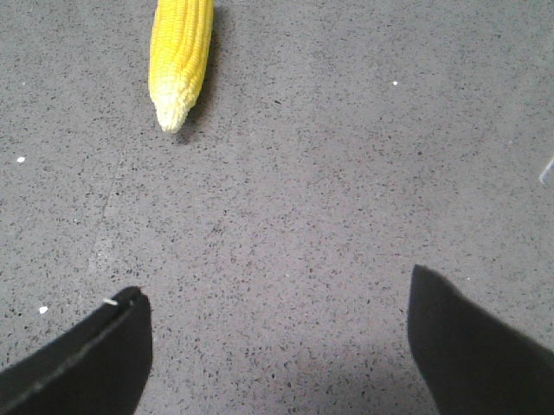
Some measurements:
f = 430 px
Estimate the camera's range to the point at (42, 350).
8.3 cm.
Estimate the camera's range to the point at (398, 226).
29.8 cm.
Estimate the camera's range to the point at (177, 33).
35.2 cm.
